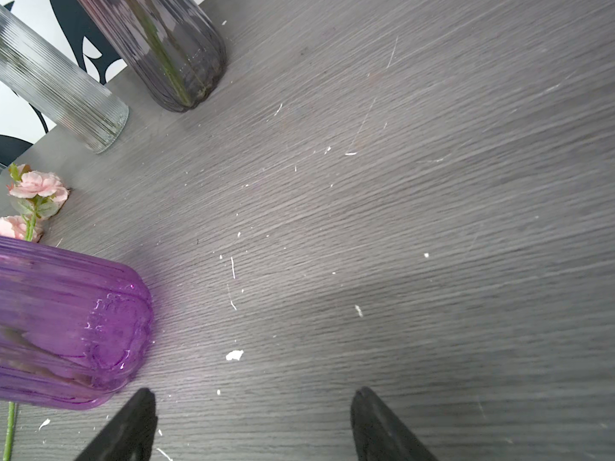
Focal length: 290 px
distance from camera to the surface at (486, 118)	7in
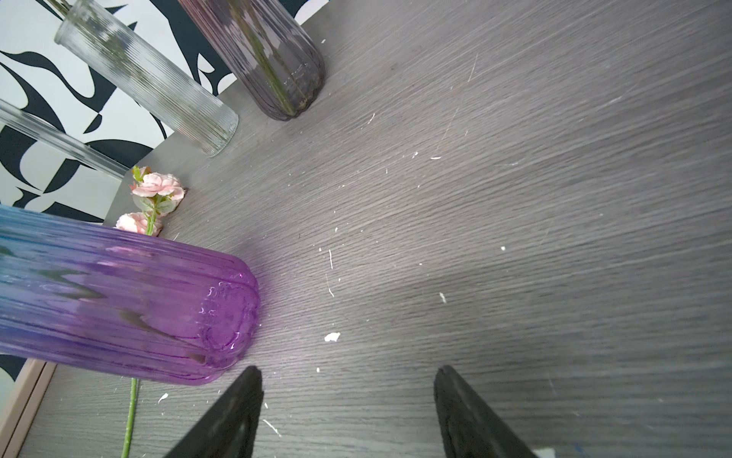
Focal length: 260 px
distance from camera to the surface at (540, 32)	7in
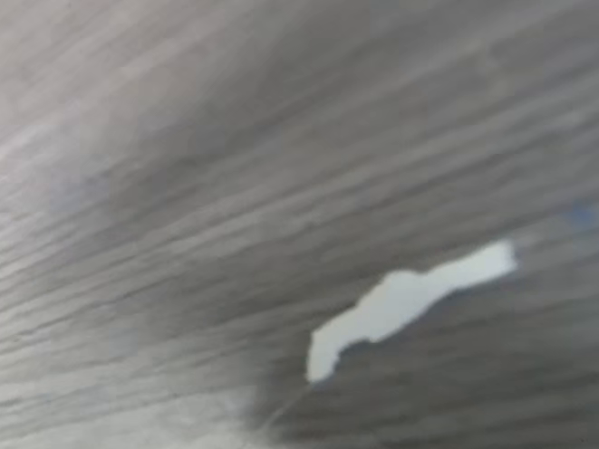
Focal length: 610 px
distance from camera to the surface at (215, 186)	4in
